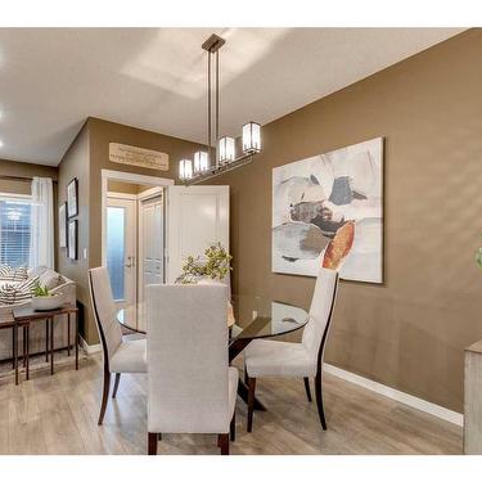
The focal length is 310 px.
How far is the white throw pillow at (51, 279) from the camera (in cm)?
379.3
